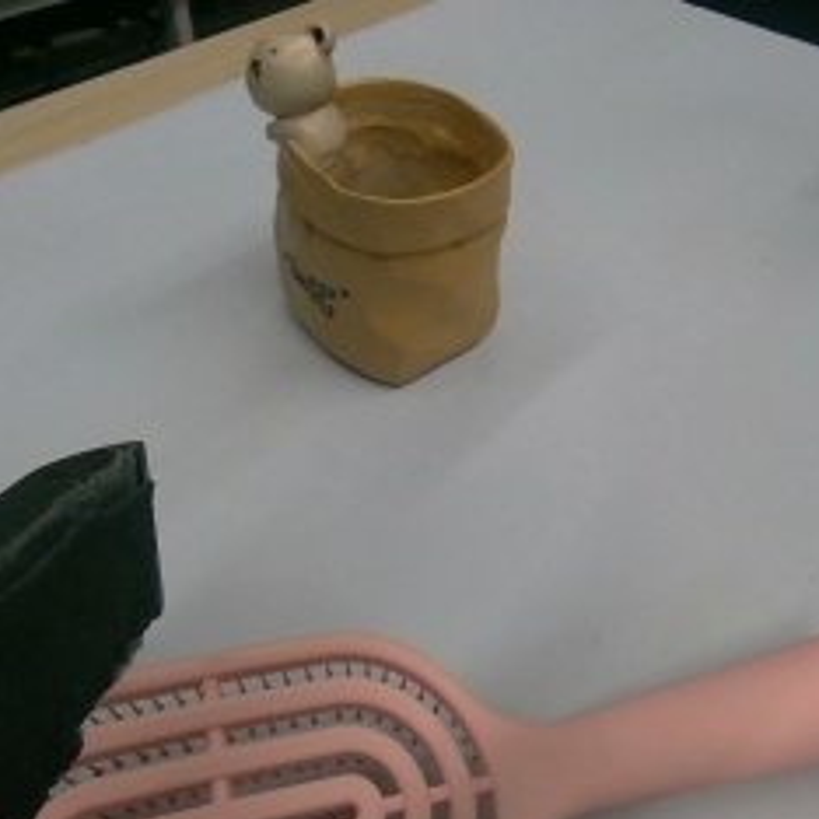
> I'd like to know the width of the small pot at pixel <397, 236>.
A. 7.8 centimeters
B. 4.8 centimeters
A.
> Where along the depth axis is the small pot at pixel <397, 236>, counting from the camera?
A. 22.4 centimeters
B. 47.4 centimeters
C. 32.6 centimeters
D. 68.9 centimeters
A.
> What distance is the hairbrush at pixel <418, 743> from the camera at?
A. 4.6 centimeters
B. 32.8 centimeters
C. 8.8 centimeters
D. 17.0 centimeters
D.
